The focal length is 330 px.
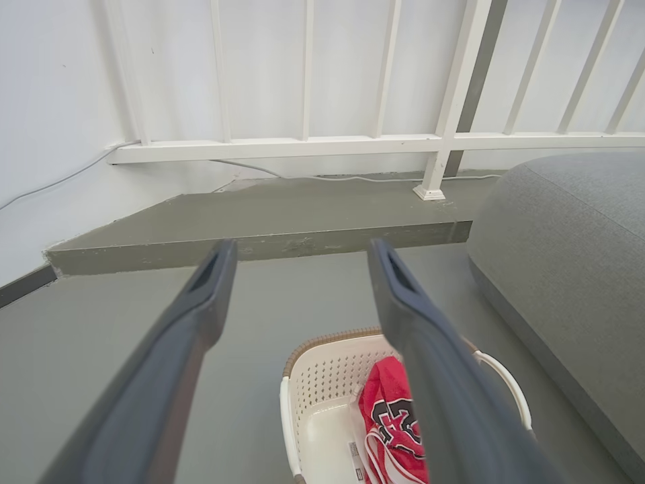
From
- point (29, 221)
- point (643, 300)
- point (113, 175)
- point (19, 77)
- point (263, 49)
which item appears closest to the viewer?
point (643, 300)

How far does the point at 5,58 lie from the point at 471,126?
3.980 ft

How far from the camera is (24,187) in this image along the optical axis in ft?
1.881

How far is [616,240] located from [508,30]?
80.1 cm

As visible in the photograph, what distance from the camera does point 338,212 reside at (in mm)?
889

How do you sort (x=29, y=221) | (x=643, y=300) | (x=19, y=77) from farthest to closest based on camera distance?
(x=29, y=221), (x=19, y=77), (x=643, y=300)

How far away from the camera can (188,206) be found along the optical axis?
34.22 inches

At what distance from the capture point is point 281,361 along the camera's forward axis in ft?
1.945

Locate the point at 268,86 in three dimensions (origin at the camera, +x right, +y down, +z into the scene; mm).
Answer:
(-158, -456, 931)

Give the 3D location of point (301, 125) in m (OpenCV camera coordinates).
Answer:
(-0.052, -0.284, 0.785)

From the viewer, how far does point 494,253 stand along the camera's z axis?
25.32 inches

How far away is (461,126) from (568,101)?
300 mm

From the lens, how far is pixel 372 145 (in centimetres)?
84.6

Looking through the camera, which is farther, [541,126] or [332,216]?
[541,126]

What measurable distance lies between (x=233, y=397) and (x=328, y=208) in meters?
0.535

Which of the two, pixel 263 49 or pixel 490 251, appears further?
pixel 263 49

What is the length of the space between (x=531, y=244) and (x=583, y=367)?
0.192m

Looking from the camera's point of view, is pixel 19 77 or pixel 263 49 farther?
pixel 263 49

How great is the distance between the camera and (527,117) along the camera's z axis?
3.333ft

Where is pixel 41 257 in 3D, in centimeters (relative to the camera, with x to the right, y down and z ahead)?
(-61.7, 3.5, 65.2)

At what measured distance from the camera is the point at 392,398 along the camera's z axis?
45.7cm

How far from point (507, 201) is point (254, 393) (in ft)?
1.830

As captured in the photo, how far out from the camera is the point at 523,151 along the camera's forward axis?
3.850ft
